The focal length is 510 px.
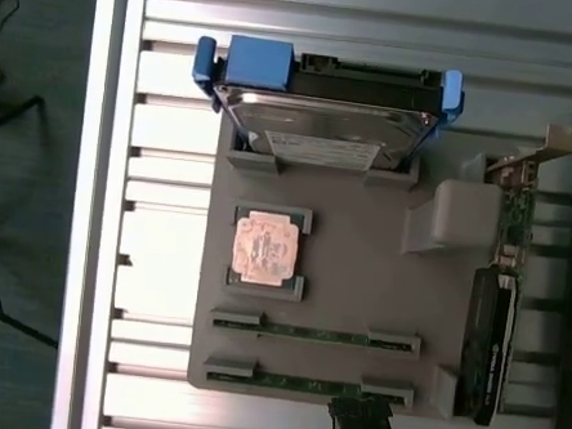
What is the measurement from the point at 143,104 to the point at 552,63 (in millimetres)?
305

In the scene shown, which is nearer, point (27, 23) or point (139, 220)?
point (139, 220)

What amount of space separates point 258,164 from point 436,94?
0.152m

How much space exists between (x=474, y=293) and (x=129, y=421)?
26.6cm

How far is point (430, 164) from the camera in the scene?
1.192 feet

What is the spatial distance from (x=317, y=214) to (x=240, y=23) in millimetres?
154

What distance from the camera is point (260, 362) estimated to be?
359 millimetres

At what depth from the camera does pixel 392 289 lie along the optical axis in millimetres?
356

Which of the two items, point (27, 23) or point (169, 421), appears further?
point (27, 23)

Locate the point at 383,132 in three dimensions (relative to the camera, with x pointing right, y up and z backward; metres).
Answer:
(0.046, 0.039, -0.242)

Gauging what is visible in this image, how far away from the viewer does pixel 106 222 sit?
386 mm

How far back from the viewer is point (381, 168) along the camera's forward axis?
0.329 m

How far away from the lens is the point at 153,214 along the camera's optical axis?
384 mm

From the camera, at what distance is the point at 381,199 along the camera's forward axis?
0.362 meters

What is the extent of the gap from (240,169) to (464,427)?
9.80 inches

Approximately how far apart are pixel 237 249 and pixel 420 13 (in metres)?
0.221

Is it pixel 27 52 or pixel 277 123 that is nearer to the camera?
pixel 277 123

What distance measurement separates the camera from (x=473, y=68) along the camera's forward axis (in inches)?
14.80

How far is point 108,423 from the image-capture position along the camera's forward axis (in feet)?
1.237

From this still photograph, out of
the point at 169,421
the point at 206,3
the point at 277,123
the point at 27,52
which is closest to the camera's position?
the point at 277,123

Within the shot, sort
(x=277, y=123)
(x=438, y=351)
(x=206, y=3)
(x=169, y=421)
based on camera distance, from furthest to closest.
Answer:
(x=206, y=3), (x=169, y=421), (x=438, y=351), (x=277, y=123)

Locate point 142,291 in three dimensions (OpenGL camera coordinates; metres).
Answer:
(-0.105, -0.057, -0.380)

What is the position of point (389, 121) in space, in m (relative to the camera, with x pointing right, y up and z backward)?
(0.046, 0.041, -0.227)
